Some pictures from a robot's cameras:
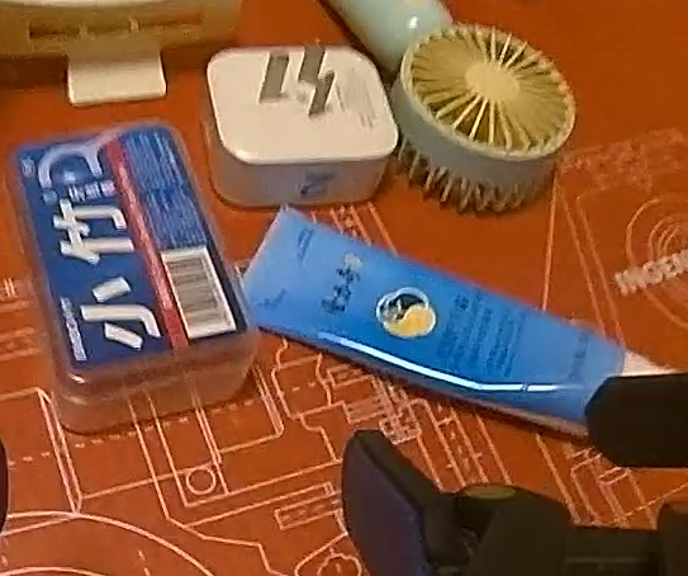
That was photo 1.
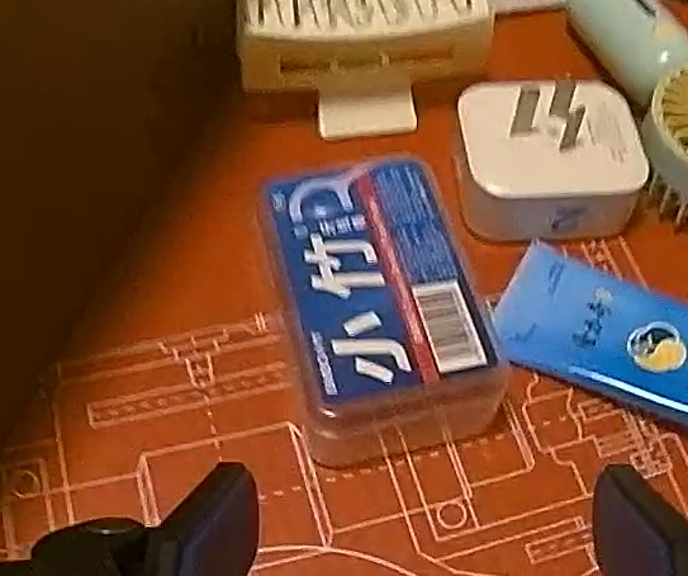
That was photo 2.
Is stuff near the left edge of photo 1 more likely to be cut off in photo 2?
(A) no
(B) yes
(A)
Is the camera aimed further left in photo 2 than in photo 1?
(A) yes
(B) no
(A)
